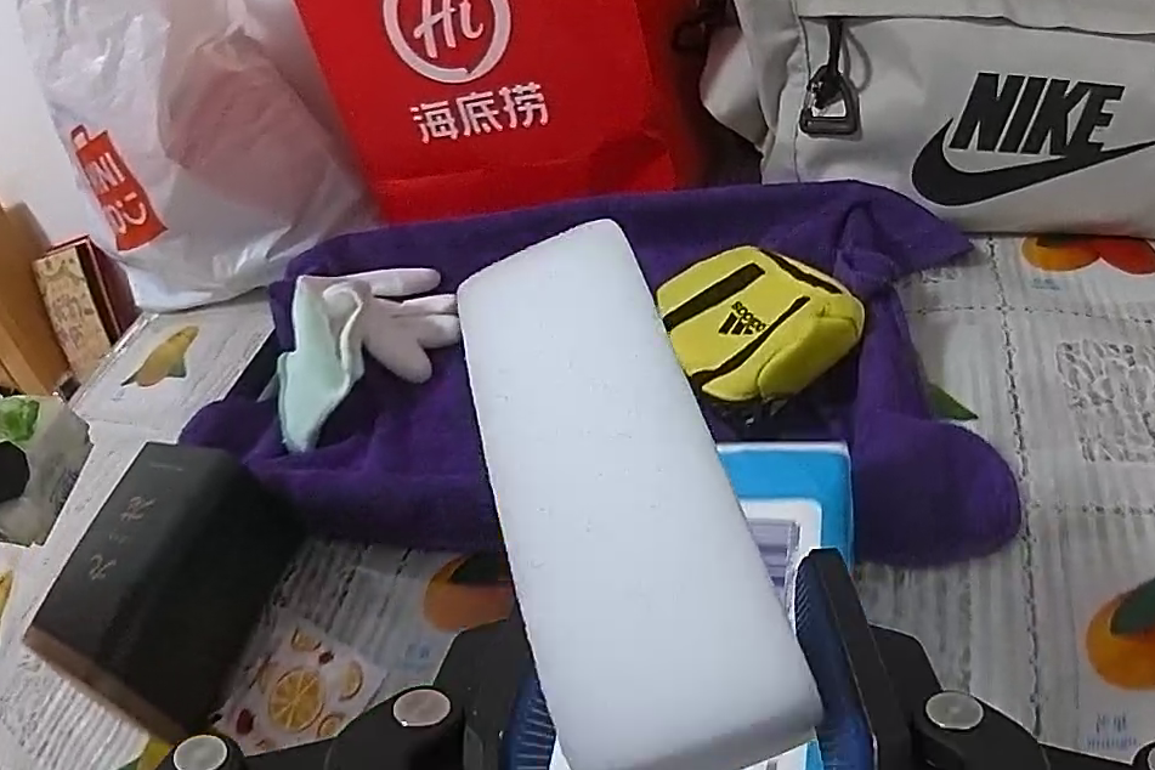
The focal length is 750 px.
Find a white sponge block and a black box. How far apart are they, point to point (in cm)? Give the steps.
White sponge block: at (675, 677), depth ~ 8.1 cm
Black box: at (170, 578), depth ~ 23.3 cm
Gap in the image plane ~ 20.6 cm
Depth gap = 23.3 - 8.1 = 15.2 cm
Distance = sqrt(gap in the image plane**2 + depth gap**2) = sqrt(20.6**2 + 15.2**2) = 25.6 cm
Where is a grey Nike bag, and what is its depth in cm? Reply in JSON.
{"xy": [1013, 68], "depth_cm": 32.9}
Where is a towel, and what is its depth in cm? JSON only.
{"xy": [960, 496], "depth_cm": 25.5}
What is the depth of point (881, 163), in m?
0.378
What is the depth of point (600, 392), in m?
0.103
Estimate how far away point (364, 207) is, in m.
0.510
